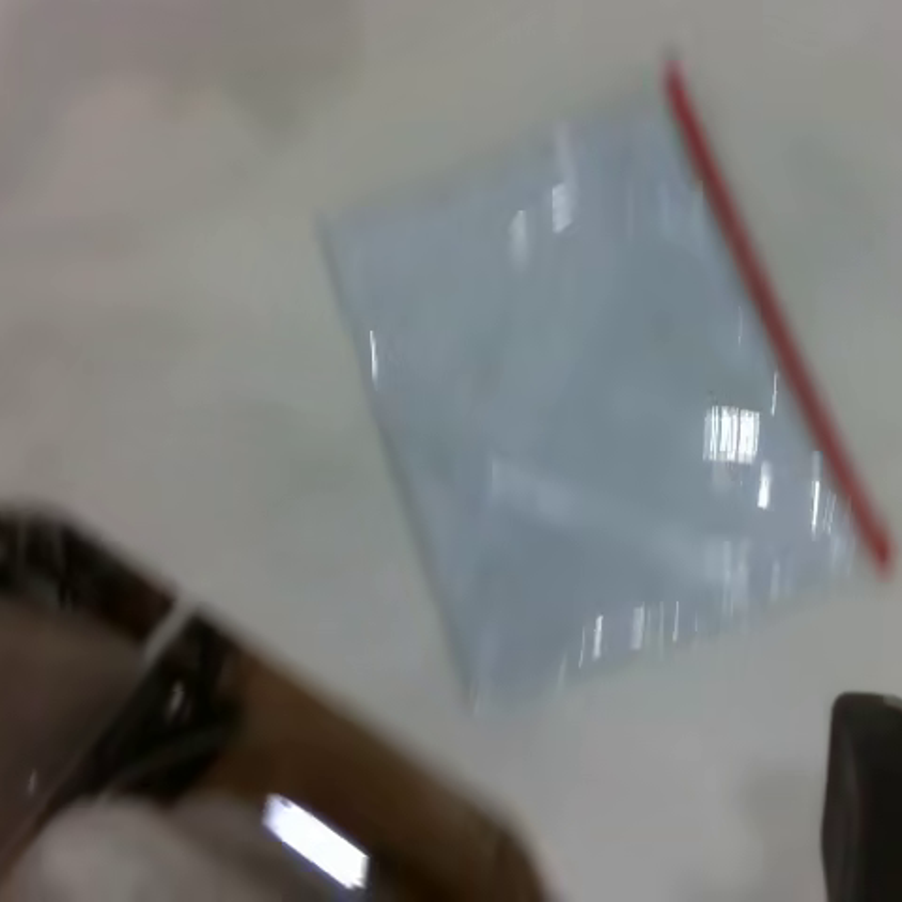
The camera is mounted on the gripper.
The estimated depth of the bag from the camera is 63.0 cm.
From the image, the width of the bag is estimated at 23.1 cm.
